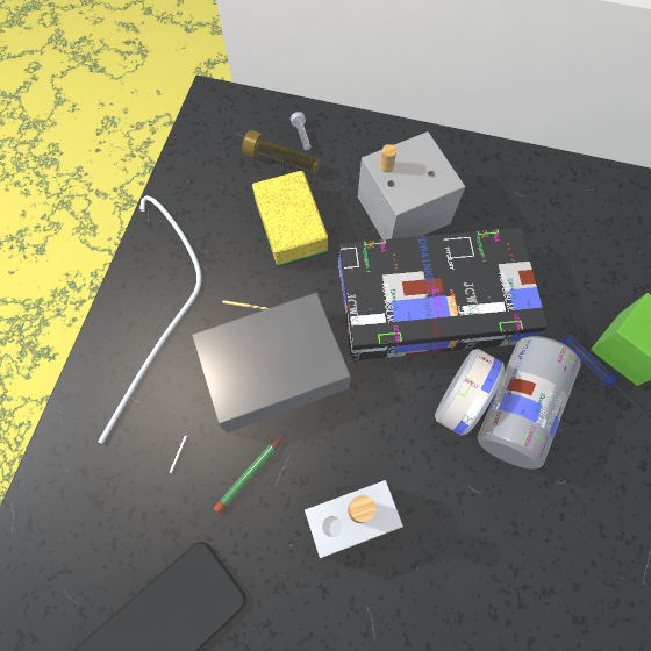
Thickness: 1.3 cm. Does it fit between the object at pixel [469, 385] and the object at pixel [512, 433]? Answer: No.
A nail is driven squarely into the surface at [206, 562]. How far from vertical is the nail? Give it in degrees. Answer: 0 deg.
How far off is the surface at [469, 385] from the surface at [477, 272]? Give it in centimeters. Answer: 14.1 cm.
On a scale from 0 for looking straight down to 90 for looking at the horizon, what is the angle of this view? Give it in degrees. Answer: 21 deg.
